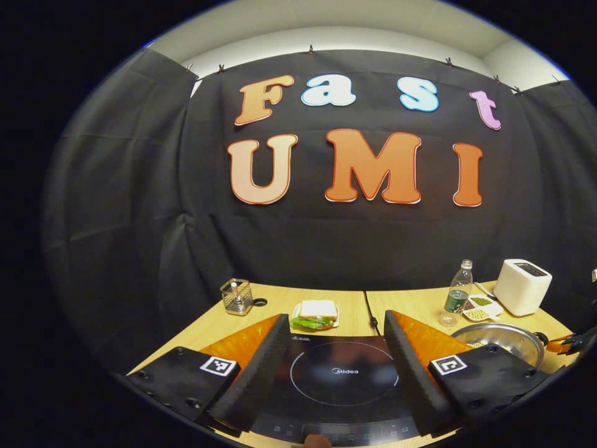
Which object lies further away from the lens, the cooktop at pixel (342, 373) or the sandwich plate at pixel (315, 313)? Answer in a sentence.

The sandwich plate is deeper.

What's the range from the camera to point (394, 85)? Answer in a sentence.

It's 58.4 centimeters away.

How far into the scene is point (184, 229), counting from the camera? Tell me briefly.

Close to 86.0 centimeters.

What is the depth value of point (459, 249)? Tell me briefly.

Roughly 59.9 centimeters from the viewpoint.

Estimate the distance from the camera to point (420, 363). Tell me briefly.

About 6.0 centimeters from the camera.

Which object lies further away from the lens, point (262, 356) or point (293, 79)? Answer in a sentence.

Point (293, 79) is further.

